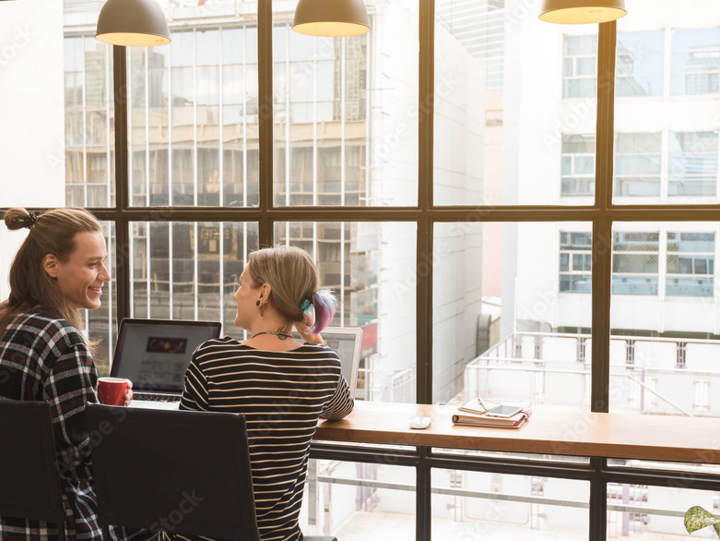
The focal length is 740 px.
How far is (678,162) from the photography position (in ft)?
7.75

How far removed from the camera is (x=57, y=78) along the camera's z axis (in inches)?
121

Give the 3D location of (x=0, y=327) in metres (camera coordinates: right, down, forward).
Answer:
(-0.87, 0.14, 1.75)

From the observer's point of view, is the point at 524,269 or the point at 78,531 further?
the point at 524,269

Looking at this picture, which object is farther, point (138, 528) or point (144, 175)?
point (144, 175)

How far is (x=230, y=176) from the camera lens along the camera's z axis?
2.82 m

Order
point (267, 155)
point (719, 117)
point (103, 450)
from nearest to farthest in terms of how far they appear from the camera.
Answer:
point (103, 450)
point (719, 117)
point (267, 155)

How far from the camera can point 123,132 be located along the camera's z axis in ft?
9.43

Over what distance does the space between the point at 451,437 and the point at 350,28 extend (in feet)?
4.00

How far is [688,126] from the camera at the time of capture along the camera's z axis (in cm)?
235

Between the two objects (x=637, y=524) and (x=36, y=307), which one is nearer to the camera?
(x=36, y=307)

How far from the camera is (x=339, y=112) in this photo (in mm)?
2719

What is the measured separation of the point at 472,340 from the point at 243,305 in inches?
41.3

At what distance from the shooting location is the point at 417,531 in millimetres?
2568

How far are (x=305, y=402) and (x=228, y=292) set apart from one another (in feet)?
4.23

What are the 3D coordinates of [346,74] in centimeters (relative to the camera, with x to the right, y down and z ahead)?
(-5, -72, 271)

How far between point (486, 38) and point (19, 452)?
194 centimetres

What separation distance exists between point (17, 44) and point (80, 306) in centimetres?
161

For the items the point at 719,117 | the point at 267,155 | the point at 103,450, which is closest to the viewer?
the point at 103,450

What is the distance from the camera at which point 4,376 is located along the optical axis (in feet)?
5.63

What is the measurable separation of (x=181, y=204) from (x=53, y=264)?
39.7 inches

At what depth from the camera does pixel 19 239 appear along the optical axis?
122 inches

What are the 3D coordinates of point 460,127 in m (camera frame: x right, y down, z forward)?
(0.35, -0.49, 2.58)
